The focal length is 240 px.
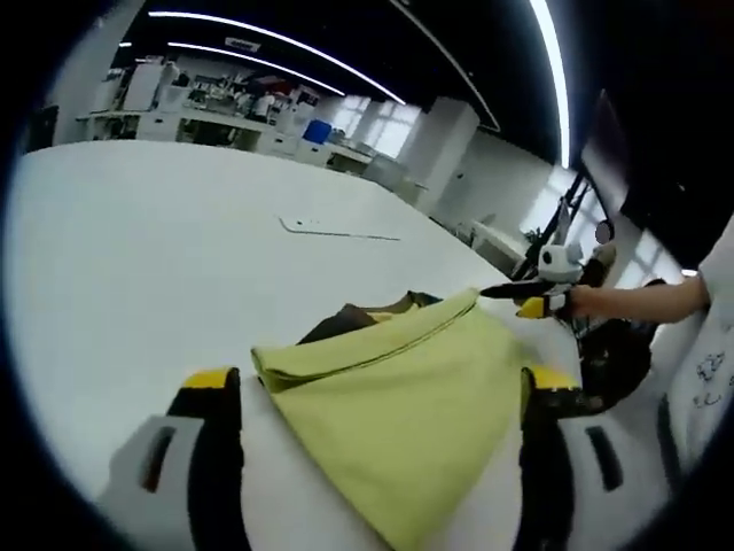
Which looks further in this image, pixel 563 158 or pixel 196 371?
pixel 563 158

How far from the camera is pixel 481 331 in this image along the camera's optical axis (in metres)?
0.36

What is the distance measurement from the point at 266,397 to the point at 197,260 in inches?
6.84

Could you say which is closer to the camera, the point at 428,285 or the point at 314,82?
the point at 428,285

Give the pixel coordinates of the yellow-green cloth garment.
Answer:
(401, 402)

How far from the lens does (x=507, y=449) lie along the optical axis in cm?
17.5

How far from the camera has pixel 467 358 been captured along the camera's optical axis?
0.936 ft

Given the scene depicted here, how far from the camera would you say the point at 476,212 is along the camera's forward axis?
483.9 centimetres

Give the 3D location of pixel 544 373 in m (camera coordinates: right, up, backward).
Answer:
(0.071, -0.044, -0.079)

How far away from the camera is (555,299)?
0.33 m

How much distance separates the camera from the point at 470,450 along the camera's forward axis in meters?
0.17

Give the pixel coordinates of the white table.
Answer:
(138, 253)

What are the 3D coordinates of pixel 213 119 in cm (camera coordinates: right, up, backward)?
(-142.2, 128.8, -142.6)

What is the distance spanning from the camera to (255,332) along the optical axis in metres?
0.19

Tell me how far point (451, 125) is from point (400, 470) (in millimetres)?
4927

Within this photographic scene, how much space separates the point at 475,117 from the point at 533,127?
1252 mm

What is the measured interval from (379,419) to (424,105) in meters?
6.17

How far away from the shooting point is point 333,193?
2.220 feet
